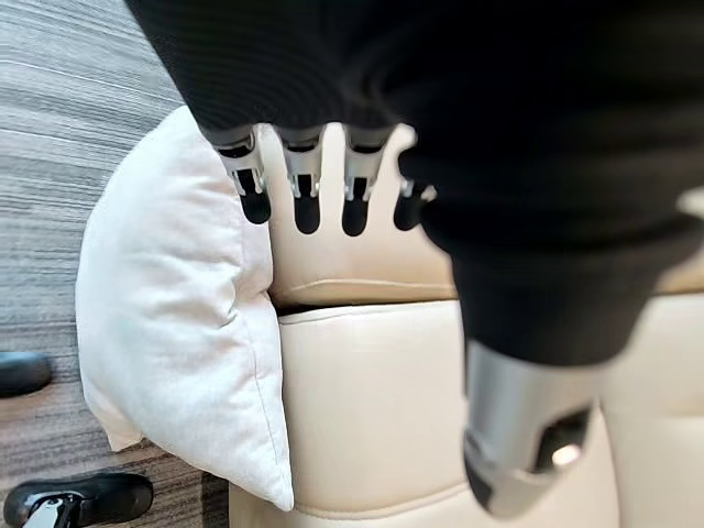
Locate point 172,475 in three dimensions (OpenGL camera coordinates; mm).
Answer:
(-315, -323, -579)

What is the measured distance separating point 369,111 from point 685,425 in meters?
0.83

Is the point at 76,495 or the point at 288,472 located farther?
the point at 76,495

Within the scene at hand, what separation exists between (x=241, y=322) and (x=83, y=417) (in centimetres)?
40.1

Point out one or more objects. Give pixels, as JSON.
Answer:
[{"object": "white cushion", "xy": [176, 329]}]

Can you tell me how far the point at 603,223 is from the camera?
0.162ft

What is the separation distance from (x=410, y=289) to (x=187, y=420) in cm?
27.5

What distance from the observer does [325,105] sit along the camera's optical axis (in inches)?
3.00

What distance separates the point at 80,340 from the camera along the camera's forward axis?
0.45 metres

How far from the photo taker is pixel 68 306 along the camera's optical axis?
1.732 feet

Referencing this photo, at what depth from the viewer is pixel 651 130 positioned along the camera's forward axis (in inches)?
1.70

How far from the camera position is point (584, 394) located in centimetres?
6.3

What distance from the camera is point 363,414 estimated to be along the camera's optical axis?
0.37 meters

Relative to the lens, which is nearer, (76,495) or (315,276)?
(315,276)

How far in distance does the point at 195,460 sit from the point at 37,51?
2.279 ft

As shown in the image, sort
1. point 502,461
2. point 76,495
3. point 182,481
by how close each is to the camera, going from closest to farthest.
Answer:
point 502,461 → point 76,495 → point 182,481

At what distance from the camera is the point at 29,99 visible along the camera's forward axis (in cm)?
53.2

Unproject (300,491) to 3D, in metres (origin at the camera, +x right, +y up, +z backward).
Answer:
(-0.063, -0.225, -0.373)
